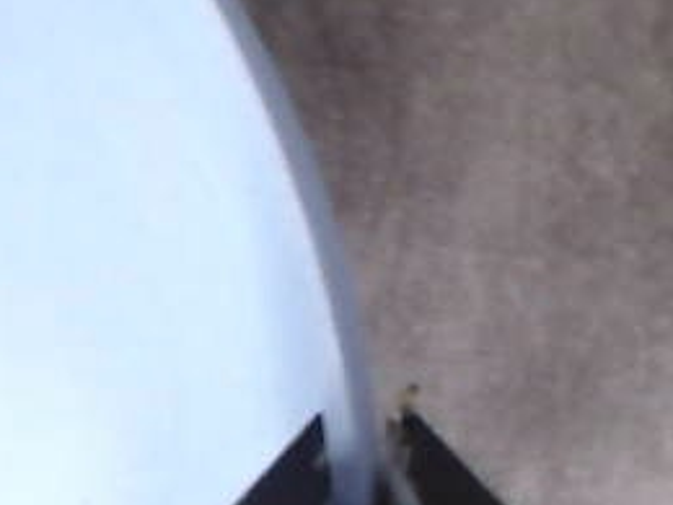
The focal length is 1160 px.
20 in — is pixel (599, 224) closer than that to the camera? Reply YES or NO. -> YES
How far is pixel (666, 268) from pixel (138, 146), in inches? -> 4.1 in
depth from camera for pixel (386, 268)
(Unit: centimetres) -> 23.5 cm
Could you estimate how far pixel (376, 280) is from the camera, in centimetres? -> 23.6 cm
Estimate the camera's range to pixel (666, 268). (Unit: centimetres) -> 21.3 cm
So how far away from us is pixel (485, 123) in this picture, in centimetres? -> 22.6 cm
